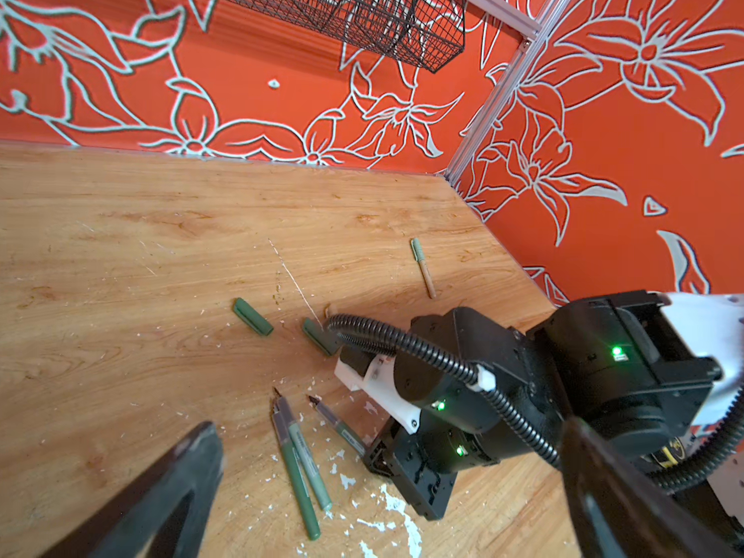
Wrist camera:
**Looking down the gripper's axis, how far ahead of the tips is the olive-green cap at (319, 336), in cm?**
About 28 centimeters, forward only.

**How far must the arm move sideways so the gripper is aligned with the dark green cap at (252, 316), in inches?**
Probably 6 inches left.

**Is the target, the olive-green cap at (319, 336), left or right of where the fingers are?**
Going by the photo, left.

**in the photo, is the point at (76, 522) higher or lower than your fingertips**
The point at (76, 522) is lower in the photo.

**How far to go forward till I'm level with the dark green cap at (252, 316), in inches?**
It's 11 inches.

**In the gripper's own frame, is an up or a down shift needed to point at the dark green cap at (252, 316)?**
You'd move down.

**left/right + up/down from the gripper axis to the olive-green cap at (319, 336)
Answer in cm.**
You'd move 8 centimeters left and 21 centimeters down.

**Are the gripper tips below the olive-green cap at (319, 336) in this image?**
Yes.

